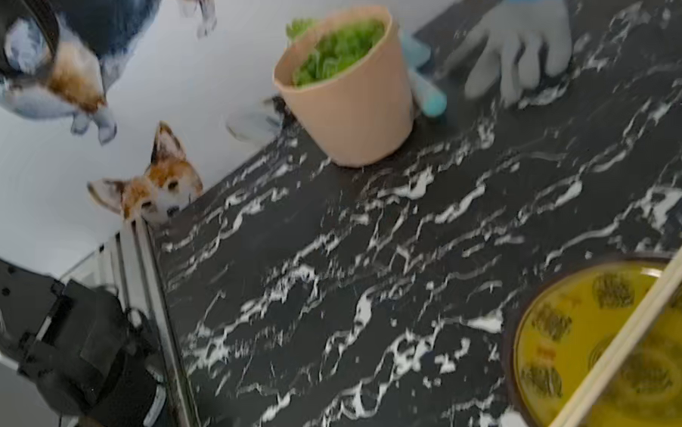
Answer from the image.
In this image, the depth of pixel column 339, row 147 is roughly 570 millimetres.
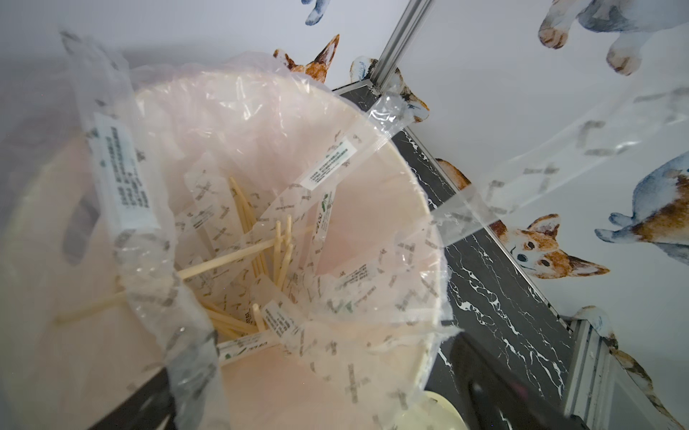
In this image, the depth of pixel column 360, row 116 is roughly 158 millimetres.
